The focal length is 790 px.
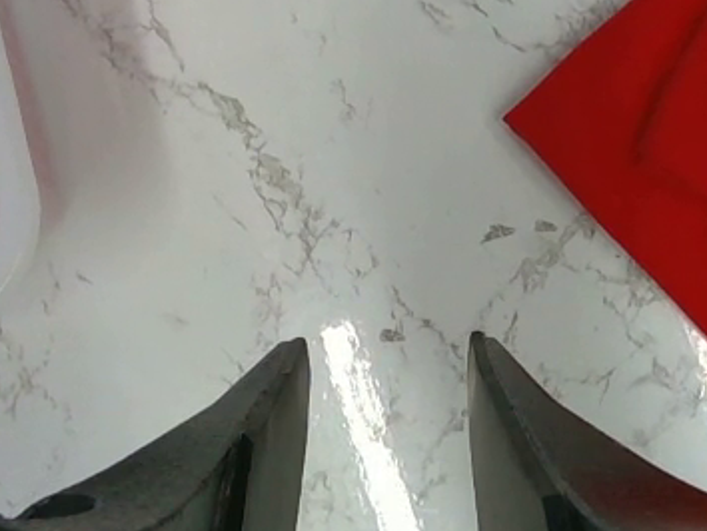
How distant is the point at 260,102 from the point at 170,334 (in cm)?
10.8

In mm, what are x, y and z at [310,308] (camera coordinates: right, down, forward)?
(-18, 18, 340)

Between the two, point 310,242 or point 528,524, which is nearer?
point 528,524

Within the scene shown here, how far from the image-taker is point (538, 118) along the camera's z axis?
0.317m

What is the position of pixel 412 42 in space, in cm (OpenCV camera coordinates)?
(2.5, -9.5, 33.3)

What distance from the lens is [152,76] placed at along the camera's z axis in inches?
13.60

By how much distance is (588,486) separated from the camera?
0.261 ft

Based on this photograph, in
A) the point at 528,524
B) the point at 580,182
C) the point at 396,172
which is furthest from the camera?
the point at 396,172

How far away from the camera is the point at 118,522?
0.218ft

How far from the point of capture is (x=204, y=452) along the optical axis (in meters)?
0.092

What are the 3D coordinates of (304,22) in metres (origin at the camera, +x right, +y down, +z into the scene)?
(-0.021, -0.105, 0.338)

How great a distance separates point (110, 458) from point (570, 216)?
0.226 m

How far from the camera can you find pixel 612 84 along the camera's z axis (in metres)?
0.308

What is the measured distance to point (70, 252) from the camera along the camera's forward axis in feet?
1.150

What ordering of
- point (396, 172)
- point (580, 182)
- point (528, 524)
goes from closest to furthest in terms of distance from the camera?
point (528, 524), point (580, 182), point (396, 172)

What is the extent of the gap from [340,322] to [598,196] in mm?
120

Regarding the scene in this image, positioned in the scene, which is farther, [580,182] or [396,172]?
[396,172]

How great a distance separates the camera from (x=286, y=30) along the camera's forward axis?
33.9 centimetres

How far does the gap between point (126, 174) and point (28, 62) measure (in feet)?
0.219

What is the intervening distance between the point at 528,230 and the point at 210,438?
0.253 metres

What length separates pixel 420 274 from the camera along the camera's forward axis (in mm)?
334

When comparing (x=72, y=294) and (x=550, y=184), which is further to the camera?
(x=72, y=294)

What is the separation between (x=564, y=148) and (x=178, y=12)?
176mm
